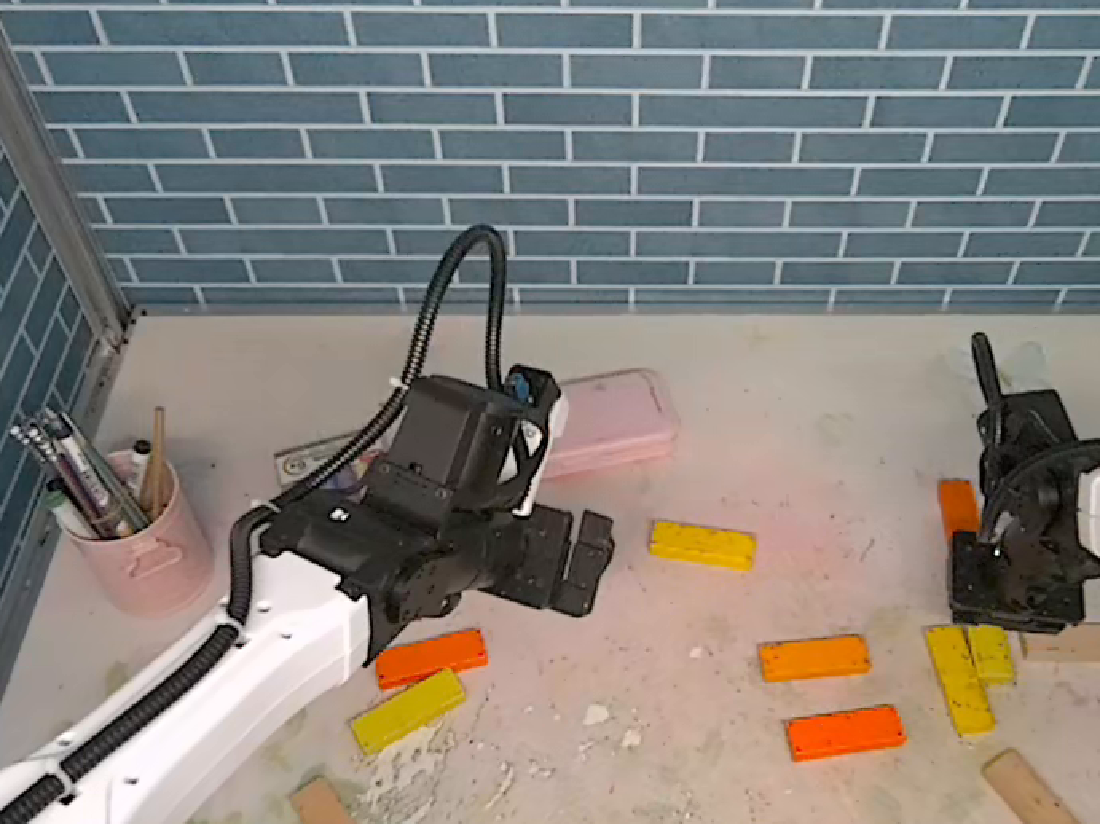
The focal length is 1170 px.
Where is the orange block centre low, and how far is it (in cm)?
(853, 729), 93.5 cm
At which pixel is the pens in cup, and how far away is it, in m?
(101, 499), 0.943 m
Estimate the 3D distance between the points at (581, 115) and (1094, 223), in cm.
53.4
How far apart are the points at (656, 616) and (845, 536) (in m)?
0.19
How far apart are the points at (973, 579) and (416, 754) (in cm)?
45.6
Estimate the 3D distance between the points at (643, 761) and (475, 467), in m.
0.37
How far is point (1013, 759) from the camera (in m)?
0.92
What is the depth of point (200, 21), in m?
1.01
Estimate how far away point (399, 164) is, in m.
1.13
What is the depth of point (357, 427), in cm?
65.7
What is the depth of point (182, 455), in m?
1.12
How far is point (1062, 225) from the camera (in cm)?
119.1
